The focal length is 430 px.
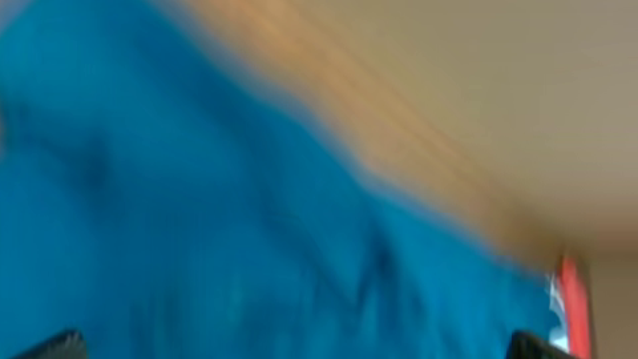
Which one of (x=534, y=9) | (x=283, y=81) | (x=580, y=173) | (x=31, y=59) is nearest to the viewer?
(x=31, y=59)

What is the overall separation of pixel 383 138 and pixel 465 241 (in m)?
0.197

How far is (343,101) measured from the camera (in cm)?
46.6

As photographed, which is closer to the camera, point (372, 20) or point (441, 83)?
point (372, 20)

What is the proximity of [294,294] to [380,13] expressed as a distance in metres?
0.240

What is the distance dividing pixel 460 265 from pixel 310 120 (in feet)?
0.947

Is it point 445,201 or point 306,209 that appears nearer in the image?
point 306,209

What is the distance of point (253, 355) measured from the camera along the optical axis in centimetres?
30.1

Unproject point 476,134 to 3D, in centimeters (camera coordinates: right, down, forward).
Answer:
(17.5, -4.9, 49.2)

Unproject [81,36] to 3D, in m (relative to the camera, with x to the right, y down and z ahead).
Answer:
(-0.154, -0.092, 0.275)

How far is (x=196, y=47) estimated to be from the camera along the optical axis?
0.341 metres

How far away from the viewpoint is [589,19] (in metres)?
0.342

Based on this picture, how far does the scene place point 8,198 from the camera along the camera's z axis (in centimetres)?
22.0

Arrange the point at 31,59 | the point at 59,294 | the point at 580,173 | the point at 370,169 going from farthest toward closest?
the point at 580,173
the point at 370,169
the point at 31,59
the point at 59,294

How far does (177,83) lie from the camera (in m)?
0.319

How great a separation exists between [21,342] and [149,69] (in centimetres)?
19.1

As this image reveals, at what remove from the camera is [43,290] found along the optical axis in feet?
0.719

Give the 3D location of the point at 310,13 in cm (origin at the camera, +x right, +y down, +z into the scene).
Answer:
(-0.8, -13.9, 36.9)

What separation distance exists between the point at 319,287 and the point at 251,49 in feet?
0.712

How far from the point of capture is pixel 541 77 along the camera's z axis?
0.406 metres

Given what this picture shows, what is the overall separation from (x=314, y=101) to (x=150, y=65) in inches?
6.70

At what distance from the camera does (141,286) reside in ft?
0.847

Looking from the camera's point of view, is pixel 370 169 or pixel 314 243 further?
pixel 370 169
